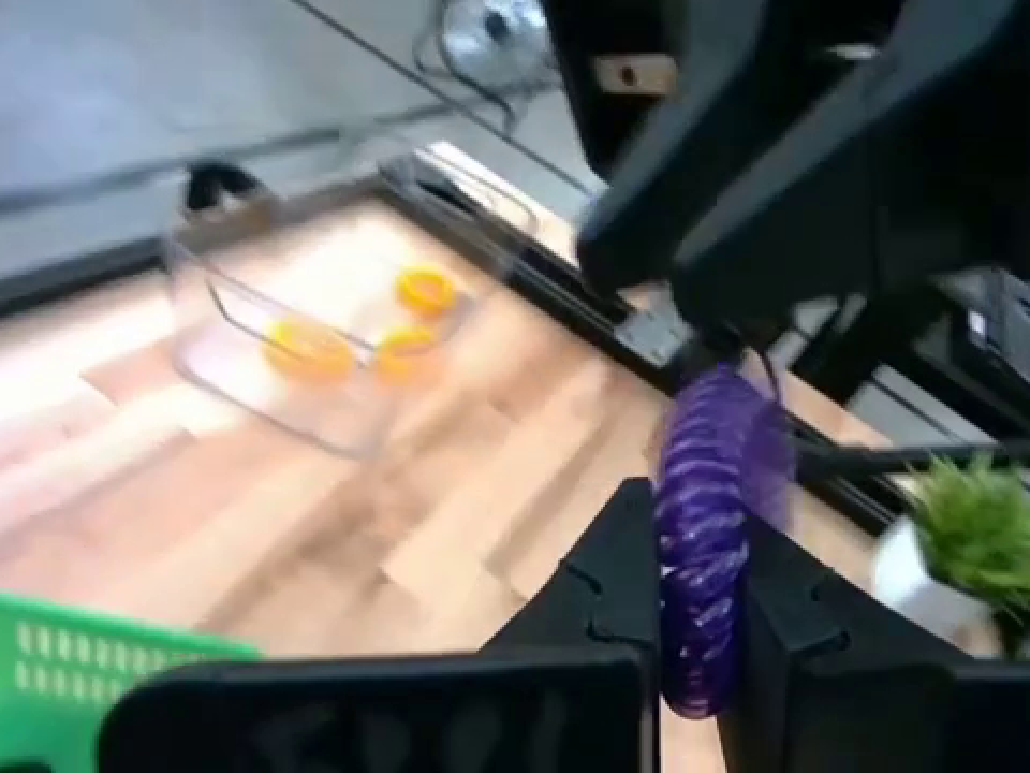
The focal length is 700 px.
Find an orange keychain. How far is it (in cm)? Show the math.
Location: (310, 357)
Edges: (269, 339), (352, 367)
Apparent size = √((352 − 269)² + (367 − 339)²) = 88 px
True size ≈ 6.1 cm
Distance from the camera = focal length × true size / apparent size = 700 × 6.1 / 88 = 48.5 cm
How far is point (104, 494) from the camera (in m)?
0.370
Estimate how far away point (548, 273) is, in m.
0.703
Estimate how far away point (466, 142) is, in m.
2.673
